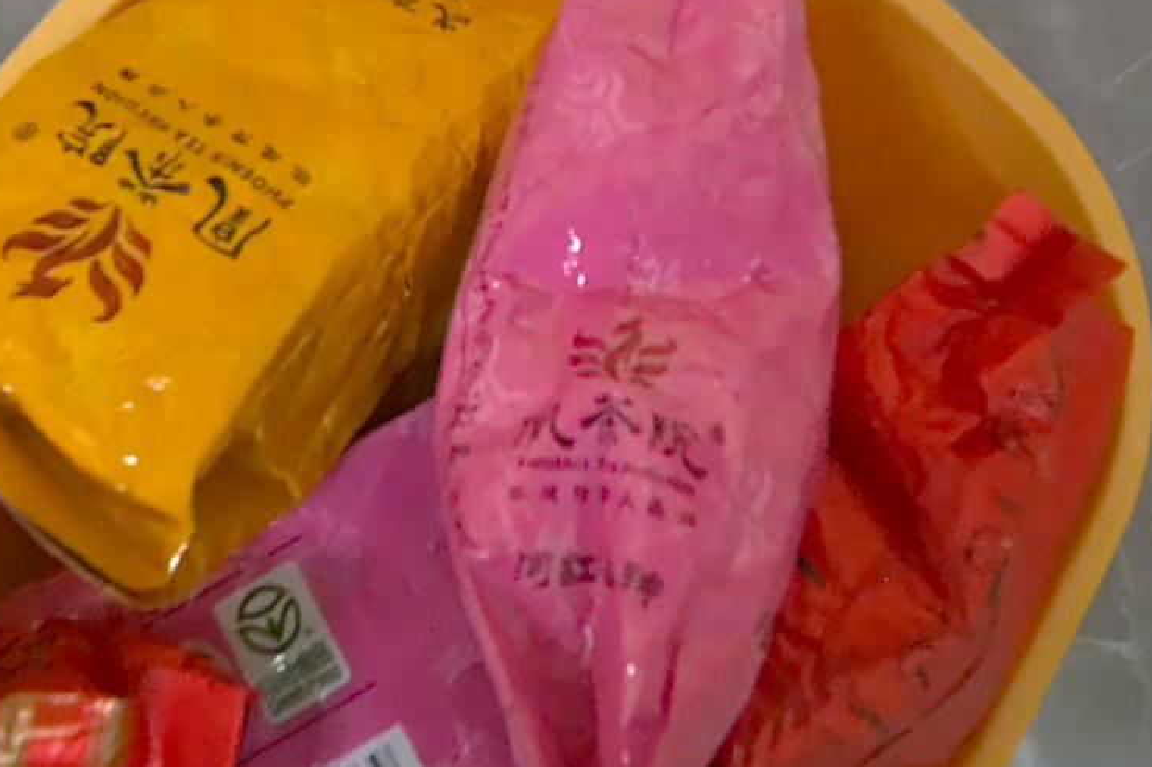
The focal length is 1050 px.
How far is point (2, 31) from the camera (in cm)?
19.8
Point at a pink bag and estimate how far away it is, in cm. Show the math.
Position in the image: (646, 314)
Endpoints: (463, 285), (836, 323)
Apparent size = sqrt((836 - 463)^2 + (323 - 285)^2) = 375 px
Physical size: about 3.8 cm
Depth = focal length * physical size / apparent size = 1050 * 3.8 / 375 = 10.6 cm
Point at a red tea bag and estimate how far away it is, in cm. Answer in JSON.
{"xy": [989, 359], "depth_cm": 12.8}
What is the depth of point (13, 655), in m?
0.116
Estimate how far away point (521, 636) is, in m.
0.087
